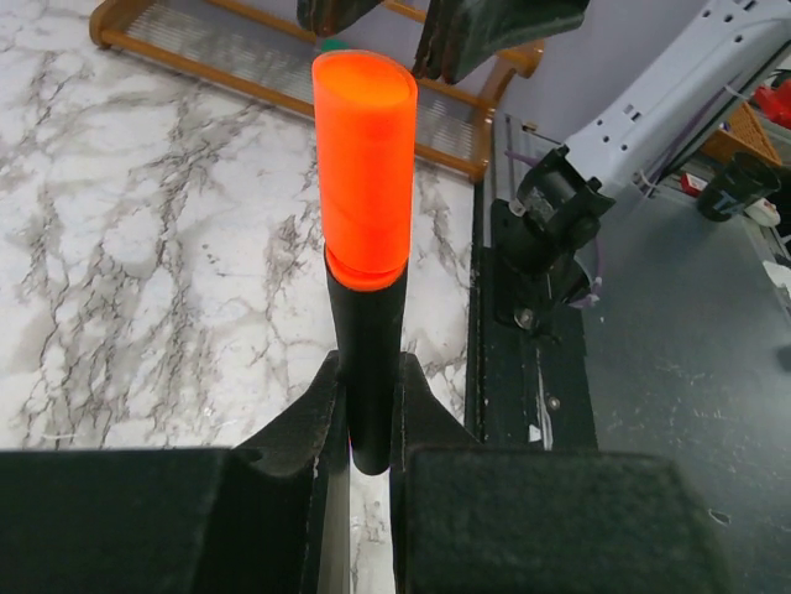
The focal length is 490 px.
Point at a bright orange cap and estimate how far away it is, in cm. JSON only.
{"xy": [363, 92], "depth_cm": 7.0}
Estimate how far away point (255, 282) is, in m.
0.455
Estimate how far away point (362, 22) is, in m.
0.687
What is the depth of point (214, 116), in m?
0.565
